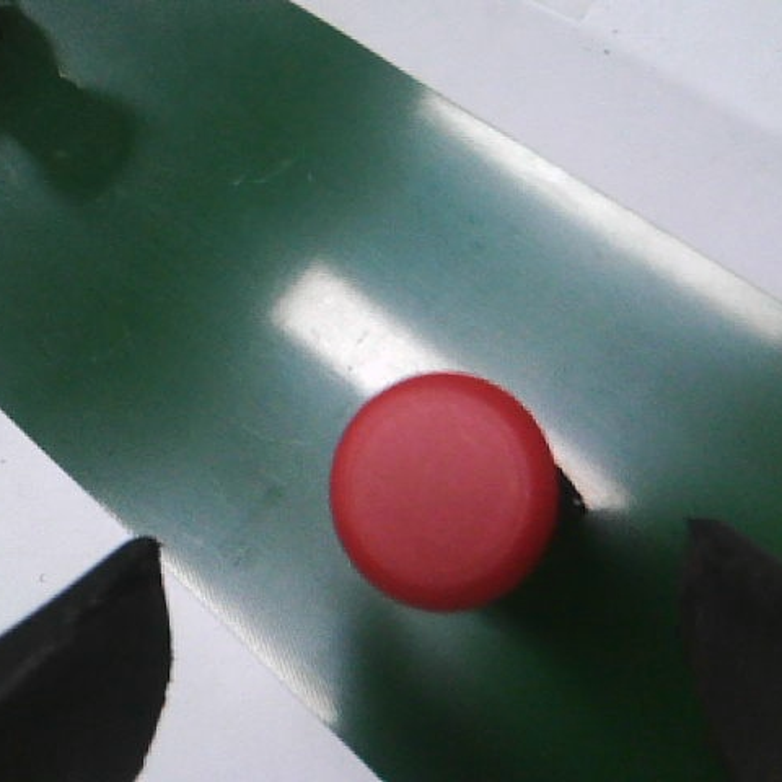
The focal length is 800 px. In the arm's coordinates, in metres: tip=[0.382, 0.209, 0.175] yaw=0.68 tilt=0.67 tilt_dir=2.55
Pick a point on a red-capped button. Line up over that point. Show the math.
Red-capped button: at (445, 484)
Spot straight below the gripper: (432, 590)
Error right in the picture ~ 0.003 m
Error up in the picture ~ 0.015 m
Picture right, in the arm's axes = (cos(yaw), sin(yaw)) = (cos(0.68), sin(0.68)) = (0.778, 0.629)
Picture up, in the arm's axes = (-sin(yaw), cos(yaw)) = (-0.629, 0.778)
Move = error right * picture right + error up * picture up = 0.003 * (0.778, 0.629) + 0.015 * (-0.629, 0.778) = (-0.007, 0.014) m
New position = tip + move = (0.382, 0.209) + (-0.007, 0.014) = (0.375, 0.223) m
Length of the move = sqrt((-0.007)**2 + 0.014**2) = 0.016 m
Already lined up (within 0.02 m)? 0.016 < 0.02, so yes
